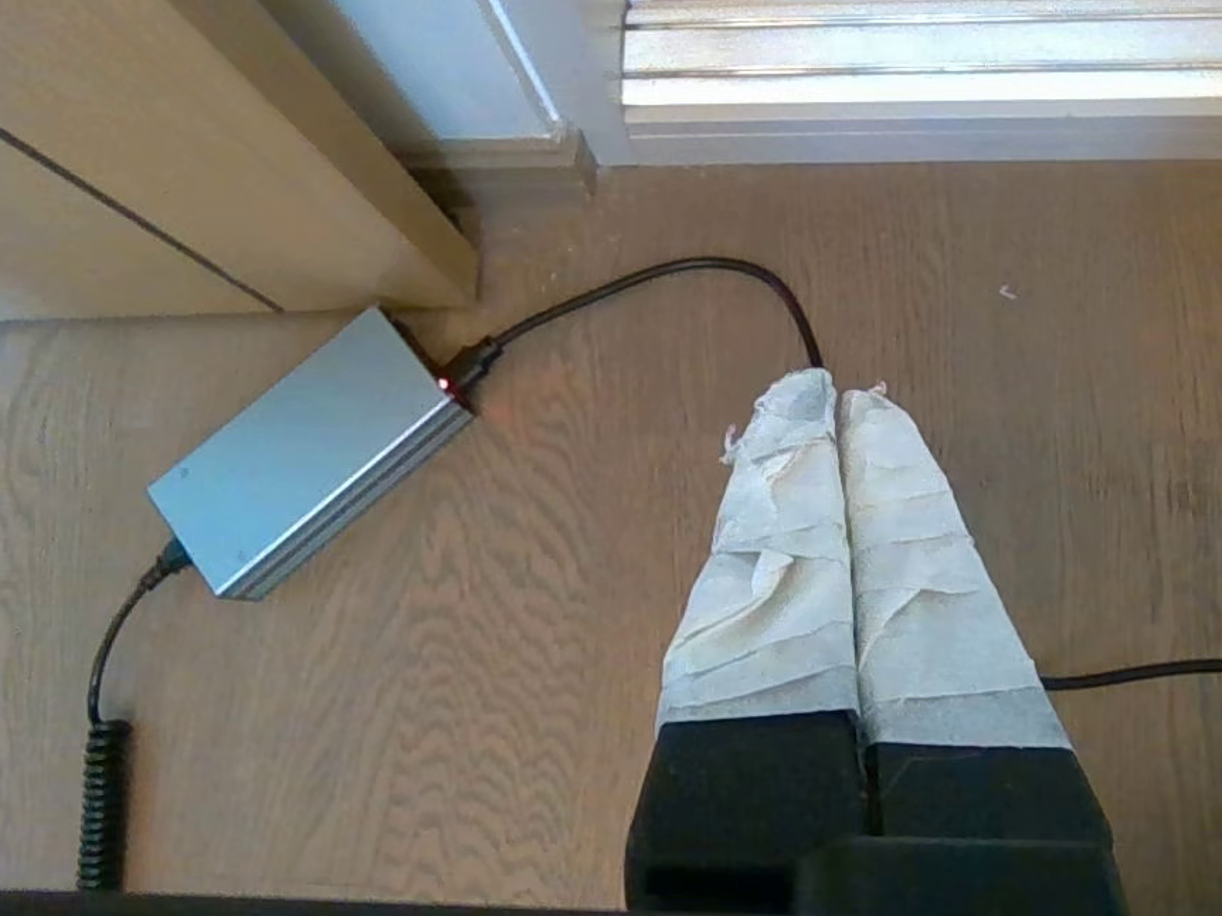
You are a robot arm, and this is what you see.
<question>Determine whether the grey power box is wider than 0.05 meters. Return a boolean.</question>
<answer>true</answer>
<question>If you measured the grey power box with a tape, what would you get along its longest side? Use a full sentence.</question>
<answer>The span of the grey power box along its longest direction is 0.217 meters.</answer>
